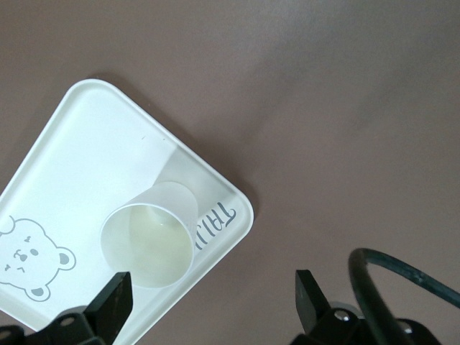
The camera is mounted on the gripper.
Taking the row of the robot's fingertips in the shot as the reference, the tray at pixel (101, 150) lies above it.
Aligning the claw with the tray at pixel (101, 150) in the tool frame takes 0.119 m to the left and 0.069 m up.
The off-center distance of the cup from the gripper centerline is 0.062 m to the left.
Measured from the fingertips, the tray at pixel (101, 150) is 0.187 m away.
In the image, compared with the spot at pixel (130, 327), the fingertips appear higher.
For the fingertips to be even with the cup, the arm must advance 0.121 m.
